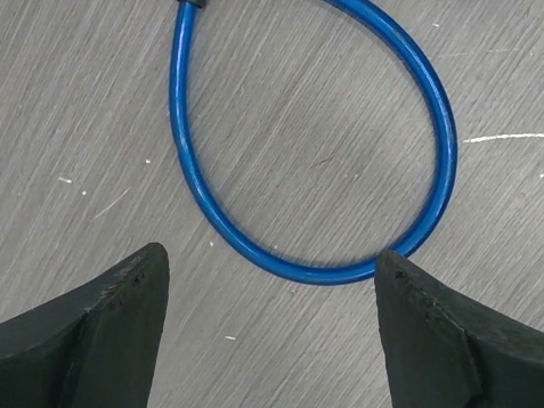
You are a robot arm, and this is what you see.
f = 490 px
How far from the point at (321, 220) is the point at (530, 391)? Use cm. Round it. Say it as you would aloud. -> twenty-seven centimetres
How far back from the lens is the point at (530, 391)? Use cm. Round it. Say it as you would aloud. -> six centimetres
Report the depth value at the point at (242, 267). Use cm. Round it. Say it as you would aloud. -> thirty-five centimetres
